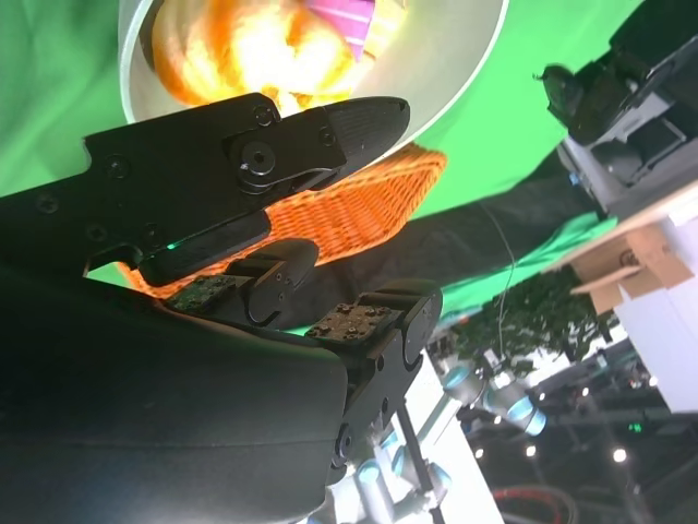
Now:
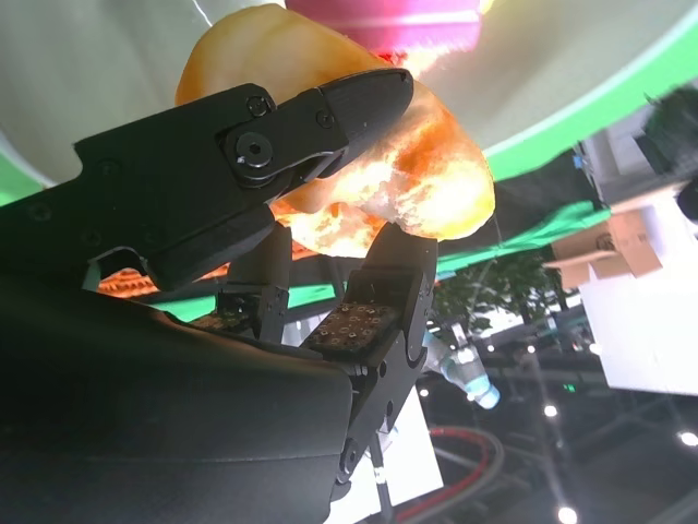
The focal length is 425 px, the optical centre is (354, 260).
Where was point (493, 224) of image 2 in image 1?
[504, 246]
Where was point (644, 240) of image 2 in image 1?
[668, 252]
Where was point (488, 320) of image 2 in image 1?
[530, 362]
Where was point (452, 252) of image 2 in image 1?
[466, 276]
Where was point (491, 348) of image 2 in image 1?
[542, 396]
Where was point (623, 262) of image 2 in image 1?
[652, 276]
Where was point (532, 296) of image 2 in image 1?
[572, 331]
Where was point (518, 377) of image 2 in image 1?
[577, 423]
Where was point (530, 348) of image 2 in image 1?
[584, 391]
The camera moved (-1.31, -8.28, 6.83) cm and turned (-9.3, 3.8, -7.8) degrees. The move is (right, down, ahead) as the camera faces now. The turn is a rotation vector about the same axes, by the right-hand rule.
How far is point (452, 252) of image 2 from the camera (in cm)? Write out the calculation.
In image 1: (466, 276)
Lens distortion: small
Without the rotation = (466, 276) rotated by (9.3, -3.8, 7.8) degrees = (438, 220)
Disparity in y = 220 - 252 = -32 px
Pixels from centre = 220 - 260 = -40 px
Depth = (focal length * move down - pixels from centre * move ahead) / disparity = (425 * (-8.28) - (-40) * 6.83) / (-32) = (-3519 - (-273.2)) / (-32) = -3245.8 / (-32) = 101.4 cm
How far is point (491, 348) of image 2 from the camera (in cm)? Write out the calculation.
In image 1: (542, 396)
Lens distortion: small
Without the rotation = (542, 396) rotated by (9.3, -3.8, 7.8) degrees = (488, 341)
Disparity in y = 341 - 348 = -7 px, too small to triangulate
Depth: about 562.5 cm
